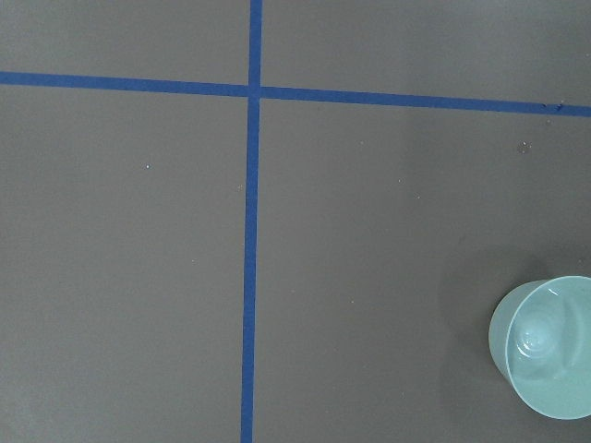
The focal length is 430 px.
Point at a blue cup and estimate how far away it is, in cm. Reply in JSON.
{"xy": [540, 323], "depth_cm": 39.9}
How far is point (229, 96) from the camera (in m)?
0.367
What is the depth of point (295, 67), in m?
0.373
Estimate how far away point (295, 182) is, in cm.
37.5
